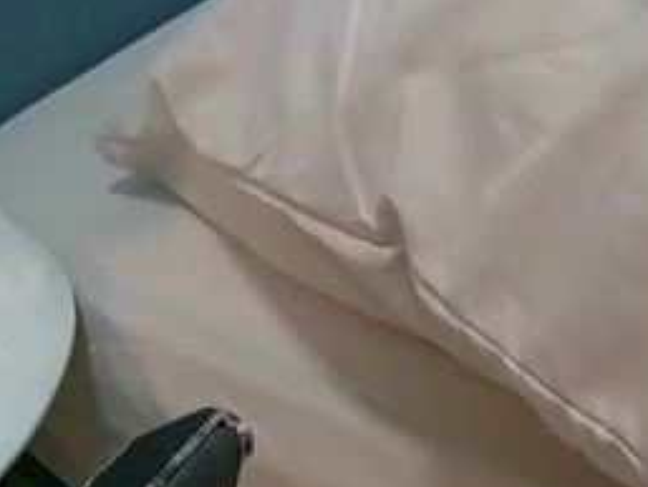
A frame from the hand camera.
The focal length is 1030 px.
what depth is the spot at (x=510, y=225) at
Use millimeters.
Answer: 200
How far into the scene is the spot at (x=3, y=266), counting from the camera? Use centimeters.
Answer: 55.9
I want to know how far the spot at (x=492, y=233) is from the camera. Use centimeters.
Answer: 20.7
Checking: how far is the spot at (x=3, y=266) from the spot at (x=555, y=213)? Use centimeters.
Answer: 42.8
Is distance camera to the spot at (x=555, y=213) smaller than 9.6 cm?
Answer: Nope.
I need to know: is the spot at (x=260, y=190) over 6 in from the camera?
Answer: Yep.
